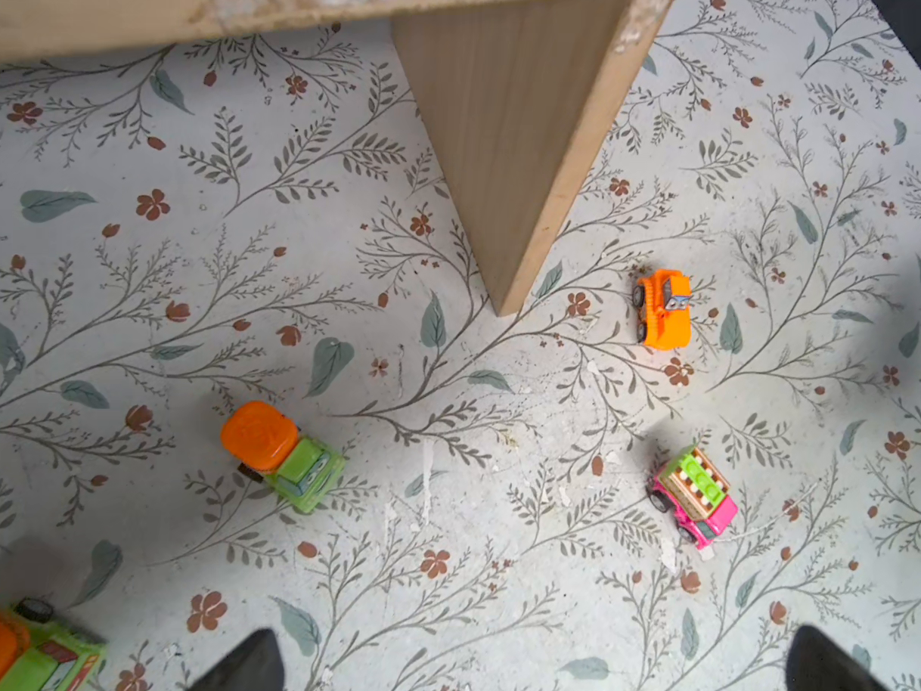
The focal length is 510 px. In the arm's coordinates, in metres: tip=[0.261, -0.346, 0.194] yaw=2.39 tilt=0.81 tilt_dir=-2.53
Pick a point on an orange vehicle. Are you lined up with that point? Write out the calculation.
Orange vehicle: pixel (662, 295)
Where the gripper would land if lowered straight down: (453, 591)
Gap right in the image ≈ 0.116 m
Gap up in the image ≈ 0.155 m
Image right, in the arm's axes = (cos(yaw), sin(yaw)) = (cos(2.39), sin(2.39)) = (-0.731, 0.683)
Image up, in the arm's axes = (-sin(yaw), cos(yaw)) = (-0.683, -0.731)
Move = gap right × image right + gap up × image up = 0.116 × (-0.731, 0.683) + 0.155 × (-0.683, -0.731) = (-0.191, -0.034) m
Target = tip + move = (0.261, -0.346) + (-0.191, -0.034) = (0.070, -0.380) m
Length of the move = √((-0.191)² + (-0.034)²) = 0.194 m
Lined up (within 0.02 m)? 0.194 ≥ 0.02, so no
